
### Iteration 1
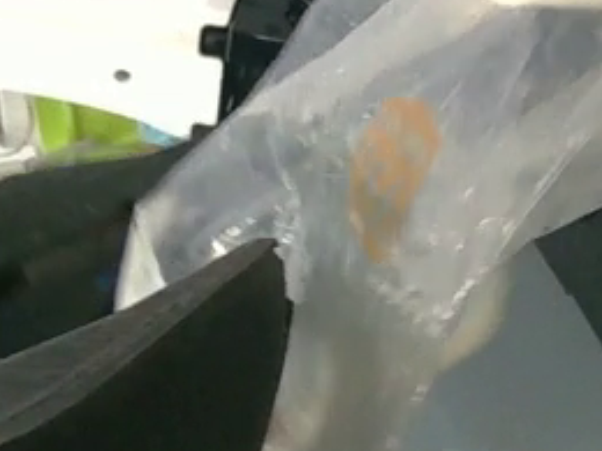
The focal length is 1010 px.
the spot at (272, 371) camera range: 14.9 cm.
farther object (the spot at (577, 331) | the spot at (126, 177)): The spot at (577, 331).
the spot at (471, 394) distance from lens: 59.1 cm.

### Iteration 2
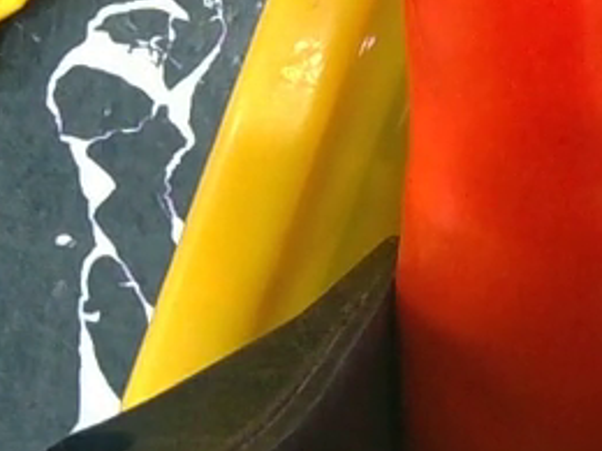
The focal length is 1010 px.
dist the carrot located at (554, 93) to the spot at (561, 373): 3.1 cm.
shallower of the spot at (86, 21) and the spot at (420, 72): The spot at (420, 72).
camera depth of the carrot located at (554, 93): 9.4 cm.
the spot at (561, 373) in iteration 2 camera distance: 10.6 cm.
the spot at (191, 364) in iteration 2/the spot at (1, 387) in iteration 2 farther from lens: The spot at (1, 387) in iteration 2.
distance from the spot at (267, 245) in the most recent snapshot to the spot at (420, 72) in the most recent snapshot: 3.5 cm.
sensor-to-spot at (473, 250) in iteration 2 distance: 10.5 cm.
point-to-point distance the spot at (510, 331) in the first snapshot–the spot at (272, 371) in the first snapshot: 40.5 cm.
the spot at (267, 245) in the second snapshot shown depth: 12.8 cm.
